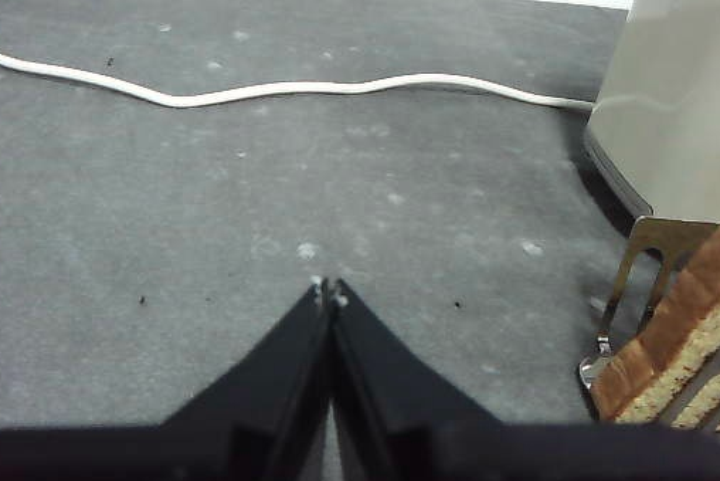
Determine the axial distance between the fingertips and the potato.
I'd need a view that shows the potato, and this one doesn't.
you're the gripper. is the toaster @ <703, 70> less than 20 centimetres from your fingertips? Answer yes or no.
No.
